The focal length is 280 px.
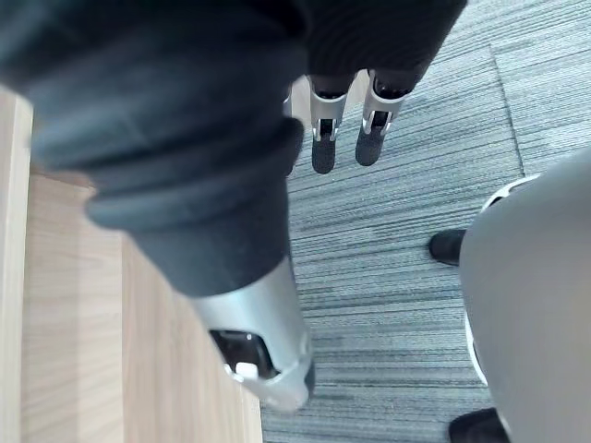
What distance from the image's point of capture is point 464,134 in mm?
551

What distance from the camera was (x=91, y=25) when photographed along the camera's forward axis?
3.9 cm

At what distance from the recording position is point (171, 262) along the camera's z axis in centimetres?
6.4

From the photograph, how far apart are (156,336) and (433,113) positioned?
81.0 centimetres

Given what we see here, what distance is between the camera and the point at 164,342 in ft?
2.25

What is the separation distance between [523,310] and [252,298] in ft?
0.46

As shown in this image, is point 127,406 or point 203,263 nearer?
point 203,263

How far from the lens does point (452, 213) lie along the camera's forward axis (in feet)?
1.78

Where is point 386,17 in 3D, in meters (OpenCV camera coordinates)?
(0.022, -0.048, 0.063)

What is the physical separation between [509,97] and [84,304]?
3.293 feet

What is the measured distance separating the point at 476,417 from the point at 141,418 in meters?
0.73

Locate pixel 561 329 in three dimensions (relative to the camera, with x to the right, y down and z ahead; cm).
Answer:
(11.6, 4.1, 11.7)

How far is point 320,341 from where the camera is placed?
610mm

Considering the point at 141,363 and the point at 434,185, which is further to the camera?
the point at 141,363

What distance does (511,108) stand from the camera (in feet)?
1.72

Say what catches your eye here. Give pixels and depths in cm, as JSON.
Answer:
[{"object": "carpet", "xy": [416, 232], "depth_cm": 56.3}]

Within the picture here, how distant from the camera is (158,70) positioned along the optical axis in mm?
44

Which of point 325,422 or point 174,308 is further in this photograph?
point 174,308
